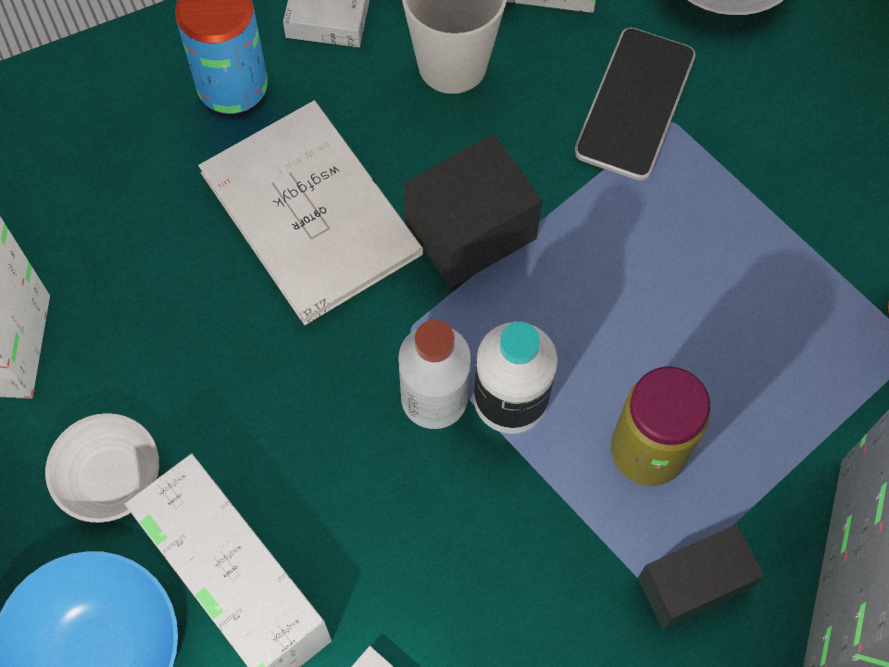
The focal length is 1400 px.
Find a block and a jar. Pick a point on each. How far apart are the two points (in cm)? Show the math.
Block: pixel (699, 576), depth: about 107.4 cm
Jar: pixel (660, 425), depth: about 104.3 cm
Offset across the image: about 12.3 cm
Depth offset = 107.4 - 104.3 = 3.1 cm
Total distance = sqrt(offset across the image^2 + depth offset^2) = sqrt(12.3^2 + 3.1^2) = 12.7 cm
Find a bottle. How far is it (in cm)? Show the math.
Pixel: (514, 377)
Edge pixels: (476, 369), (552, 386)
Apparent size = sqrt((552 - 476)^2 + (386 - 369)^2) = 78 px
True size: about 6.1 cm
Depth = focal length * true size / apparent size = 1400 * 6.1 / 78 = 109.5 cm
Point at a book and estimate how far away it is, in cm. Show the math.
Pixel: (310, 211)
Edge pixels: (253, 248), (366, 171)
Apparent size = sqrt((366 - 253)^2 + (248 - 171)^2) = 137 px
True size: about 12.3 cm
Depth = focal length * true size / apparent size = 1400 * 12.3 / 137 = 125.7 cm
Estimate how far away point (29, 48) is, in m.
2.156
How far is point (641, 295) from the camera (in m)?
1.214
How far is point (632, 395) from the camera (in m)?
1.053
